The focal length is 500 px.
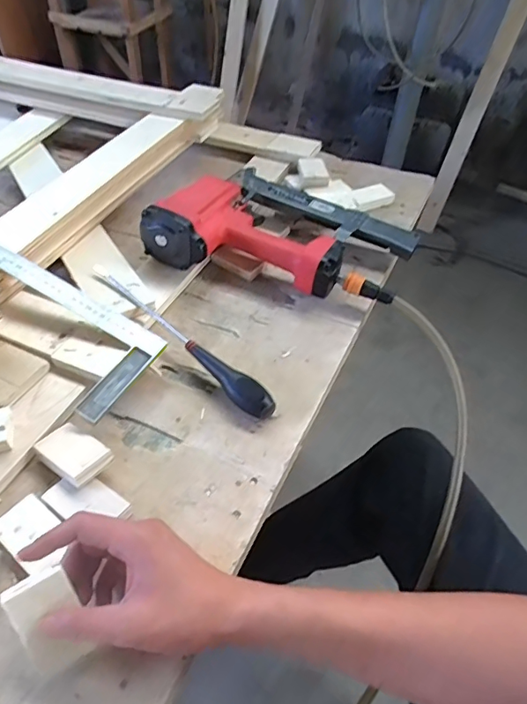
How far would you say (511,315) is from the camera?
1750 mm

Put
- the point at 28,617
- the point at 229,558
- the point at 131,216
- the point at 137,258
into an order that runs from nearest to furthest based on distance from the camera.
the point at 28,617 → the point at 229,558 → the point at 137,258 → the point at 131,216

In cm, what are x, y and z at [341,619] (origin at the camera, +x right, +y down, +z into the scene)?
(5.5, 18.8, 35.0)

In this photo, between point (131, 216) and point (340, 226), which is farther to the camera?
point (131, 216)

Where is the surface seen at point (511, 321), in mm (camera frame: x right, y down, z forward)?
(871, -107, 1749)

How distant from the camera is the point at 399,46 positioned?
5.806 ft

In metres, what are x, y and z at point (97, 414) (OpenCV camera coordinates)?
(-0.166, 0.062, 0.498)

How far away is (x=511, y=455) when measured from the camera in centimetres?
134.8

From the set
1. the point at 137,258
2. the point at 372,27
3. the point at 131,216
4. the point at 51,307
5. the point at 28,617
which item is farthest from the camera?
the point at 372,27

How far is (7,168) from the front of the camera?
33.99 inches

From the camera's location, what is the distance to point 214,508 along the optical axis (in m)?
0.464

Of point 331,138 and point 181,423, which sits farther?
point 331,138

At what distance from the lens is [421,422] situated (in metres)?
1.381

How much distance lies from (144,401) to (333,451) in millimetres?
914

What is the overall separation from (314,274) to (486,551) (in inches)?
15.29

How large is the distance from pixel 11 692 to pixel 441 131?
1.981m

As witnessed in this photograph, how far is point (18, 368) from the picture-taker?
0.539 meters

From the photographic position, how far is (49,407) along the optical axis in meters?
0.517

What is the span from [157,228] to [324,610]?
1.610 ft

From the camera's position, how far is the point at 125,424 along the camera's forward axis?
1.737 feet

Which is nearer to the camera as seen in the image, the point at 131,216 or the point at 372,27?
the point at 131,216

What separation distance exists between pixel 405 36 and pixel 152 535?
1.955 m

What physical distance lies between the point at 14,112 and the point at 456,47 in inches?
67.74
